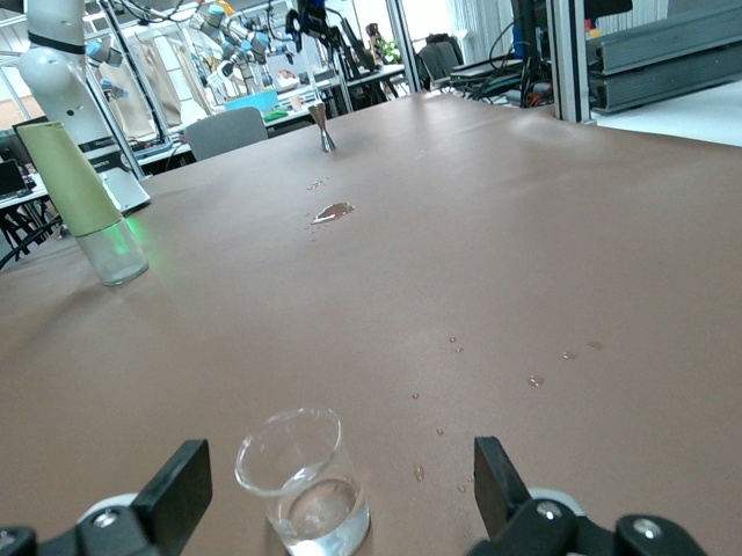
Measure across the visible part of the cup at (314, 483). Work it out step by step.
Real span ~ 5.0 cm
Opposite edges: (263, 501), (353, 471)
Span in pixels = sqrt((353 - 263)**2 + (501 - 471)**2) = 95 px
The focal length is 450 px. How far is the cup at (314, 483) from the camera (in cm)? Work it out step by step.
Distance = focal length * real span / span in pixels = 450 * 5.0 / 95 = 23.7 cm
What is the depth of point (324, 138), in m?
1.189
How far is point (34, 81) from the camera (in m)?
0.970
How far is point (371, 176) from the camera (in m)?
0.829
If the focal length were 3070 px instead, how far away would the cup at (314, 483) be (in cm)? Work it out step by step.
Distance = focal length * real span / span in pixels = 3070 * 5.0 / 95 = 161.6 cm
